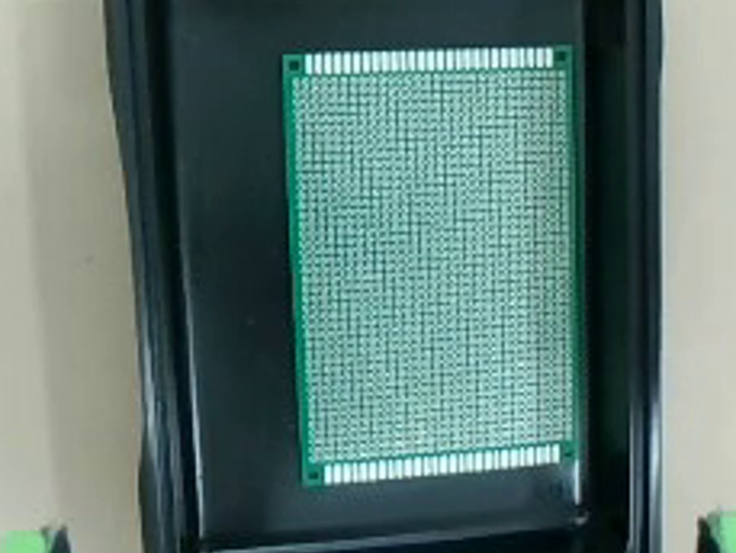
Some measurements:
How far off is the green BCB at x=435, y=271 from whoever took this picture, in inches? Approx. 12 in
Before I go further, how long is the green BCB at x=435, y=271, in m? Approx. 0.12 m
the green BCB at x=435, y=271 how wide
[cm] Approx. 8 cm
